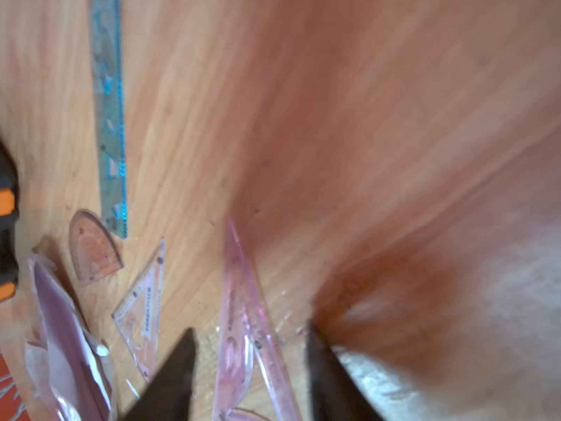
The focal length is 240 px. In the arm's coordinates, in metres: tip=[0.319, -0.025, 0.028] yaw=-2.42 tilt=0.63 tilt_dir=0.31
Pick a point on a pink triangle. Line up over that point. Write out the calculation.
Pink triangle: pixel (243, 327)
Spot straight below the gripper: (272, 317)
Offset right in the image ≈ -0.016 m
Offset up in the image ≈ -0.012 m
Image right, in the arm's axes = (cos(yaw), sin(yaw)) = (cos(-2.42), sin(-2.42)) = (-0.751, -0.661)
Image up, in the arm's axes = (-sin(yaw), cos(yaw)) = (0.661, -0.751)
Move = offset right × image right + offset up × image up = -0.016 × (-0.751, -0.661) + (-0.012) × (0.661, -0.751) = (0.004, 0.020) m
New position = tip + move = (0.319, -0.025) + (0.004, 0.020) = (0.323, -0.005) m
Length of the move = √(0.004² + 0.020²) = 0.02040 m
Lined up before the move (within 0.02 m)? 0.02040 ≥ 0.02, so no
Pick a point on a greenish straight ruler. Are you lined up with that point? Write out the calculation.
Greenish straight ruler: pixel (111, 120)
Spot straight below the gripper: (272, 317)
Offset right in the image ≈ -0.115 m
Offset up in the image ≈ 0.085 m
Image right, in the arm's axes = (cos(yaw), sin(yaw)) = (cos(-2.42), sin(-2.42)) = (-0.751, -0.661)
Image up, in the arm's axes = (-sin(yaw), cos(yaw)) = (0.661, -0.751)
Move = offset right × image right + offset up × image up = -0.115 × (-0.751, -0.661) + 0.085 × (0.661, -0.751) = (0.143, 0.012) m
New position = tip + move = (0.319, -0.025) + (0.143, 0.012) = (0.462, -0.013) m
Length of the move = √(0.143² + 0.012²) = 0.144 m
Lined up (within 0.02 m)? 0.144 ≥ 0.02, so no
